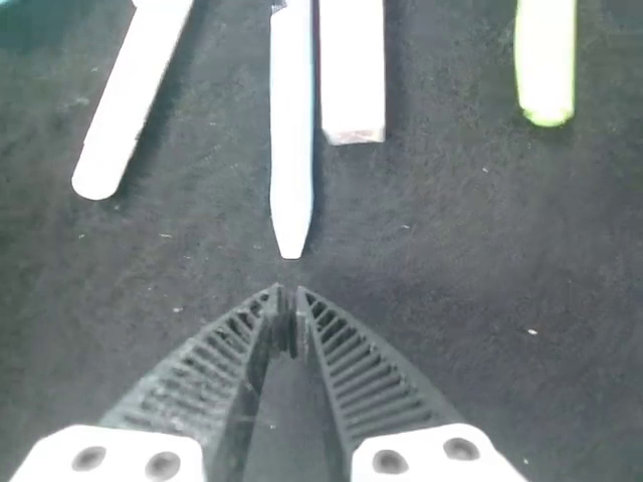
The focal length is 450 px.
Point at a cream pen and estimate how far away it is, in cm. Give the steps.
Position in the image: (131, 96)
Edge pixels: (106, 86), (152, 104)
Apparent size = √((152 − 106)² + (104 − 86)²) = 49 px
Real size ≈ 1.6 cm
Depth = focal length × real size ÷ apparent size = 450 × 1.6 ÷ 49 = 14.7 cm
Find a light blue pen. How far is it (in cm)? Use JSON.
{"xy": [291, 131], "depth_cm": 14.2}
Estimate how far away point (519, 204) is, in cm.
14.1
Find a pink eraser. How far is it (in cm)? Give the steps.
Position in the image: (353, 69)
Edge pixels: (319, 72), (385, 72)
Apparent size = 385 − 319 = 66 px
Real size ≈ 2.0 cm
Depth = focal length × real size ÷ apparent size = 450 × 2.0 ÷ 66 = 13.6 cm
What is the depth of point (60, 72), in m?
0.153
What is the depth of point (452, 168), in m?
0.143
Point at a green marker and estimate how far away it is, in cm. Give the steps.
Position in the image: (546, 59)
Edge pixels: (515, 62), (575, 64)
Apparent size = √((575 − 515)² + (64 − 62)²) = 60 px
Real size ≈ 1.8 cm
Depth = focal length × real size ÷ apparent size = 450 × 1.8 ÷ 60 = 13.5 cm
